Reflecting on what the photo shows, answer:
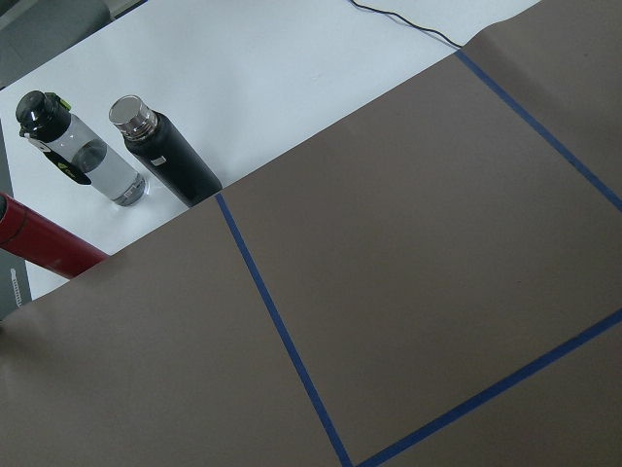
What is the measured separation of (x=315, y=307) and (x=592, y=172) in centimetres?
36.0

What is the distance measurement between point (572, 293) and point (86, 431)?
58.4 cm

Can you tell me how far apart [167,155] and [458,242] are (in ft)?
1.34

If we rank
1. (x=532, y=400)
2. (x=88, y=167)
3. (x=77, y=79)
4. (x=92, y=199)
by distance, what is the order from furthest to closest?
(x=77, y=79)
(x=92, y=199)
(x=88, y=167)
(x=532, y=400)

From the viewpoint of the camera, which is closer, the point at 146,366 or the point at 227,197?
the point at 146,366

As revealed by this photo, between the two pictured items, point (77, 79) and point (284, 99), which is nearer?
point (284, 99)

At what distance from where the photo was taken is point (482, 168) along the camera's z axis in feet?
1.85

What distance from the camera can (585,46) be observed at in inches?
23.55

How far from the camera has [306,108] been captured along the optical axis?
0.81m

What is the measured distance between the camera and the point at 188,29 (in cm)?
99.0

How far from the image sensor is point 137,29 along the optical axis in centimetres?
103.6

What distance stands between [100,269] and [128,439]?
24.0 centimetres

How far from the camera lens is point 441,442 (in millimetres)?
450

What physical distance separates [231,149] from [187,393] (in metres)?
0.44

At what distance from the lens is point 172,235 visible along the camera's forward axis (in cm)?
64.0

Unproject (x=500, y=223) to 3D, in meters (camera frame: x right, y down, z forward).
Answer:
(0.220, -0.015, 0.528)

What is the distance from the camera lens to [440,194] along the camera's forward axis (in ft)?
1.85

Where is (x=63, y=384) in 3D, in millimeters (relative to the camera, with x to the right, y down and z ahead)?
(-322, 193, 585)

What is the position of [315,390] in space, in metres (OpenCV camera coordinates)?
(0.004, 0.172, 0.503)

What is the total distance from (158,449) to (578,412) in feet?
1.47

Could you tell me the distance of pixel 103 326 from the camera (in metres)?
0.61

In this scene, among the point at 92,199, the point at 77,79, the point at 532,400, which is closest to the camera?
the point at 532,400

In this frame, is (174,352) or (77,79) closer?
(174,352)
